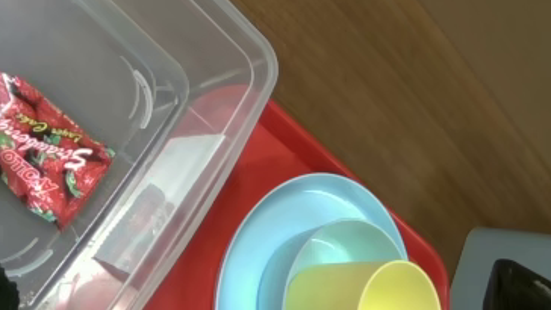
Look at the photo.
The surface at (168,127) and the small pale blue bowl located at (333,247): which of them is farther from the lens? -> small pale blue bowl located at (333,247)
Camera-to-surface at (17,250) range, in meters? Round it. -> 0.27
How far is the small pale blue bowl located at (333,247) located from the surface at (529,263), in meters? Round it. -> 0.20
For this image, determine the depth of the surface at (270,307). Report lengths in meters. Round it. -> 0.33
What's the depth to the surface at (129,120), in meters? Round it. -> 0.31
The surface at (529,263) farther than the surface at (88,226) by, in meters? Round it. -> 0.17
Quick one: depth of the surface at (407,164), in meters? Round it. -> 0.48
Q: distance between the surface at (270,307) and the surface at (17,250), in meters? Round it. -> 0.16
